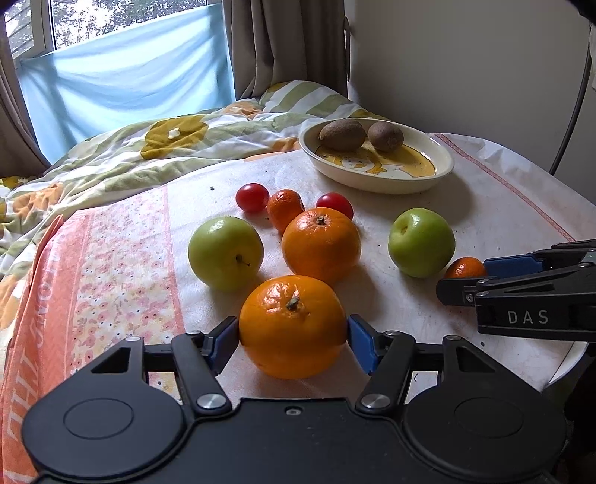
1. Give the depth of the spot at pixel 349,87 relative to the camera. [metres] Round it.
1.32
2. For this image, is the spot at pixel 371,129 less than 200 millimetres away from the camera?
nope
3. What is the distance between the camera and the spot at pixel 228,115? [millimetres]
851
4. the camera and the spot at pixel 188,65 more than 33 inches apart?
yep
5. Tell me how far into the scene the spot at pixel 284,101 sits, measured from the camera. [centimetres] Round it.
106
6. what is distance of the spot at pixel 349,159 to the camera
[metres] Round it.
0.34
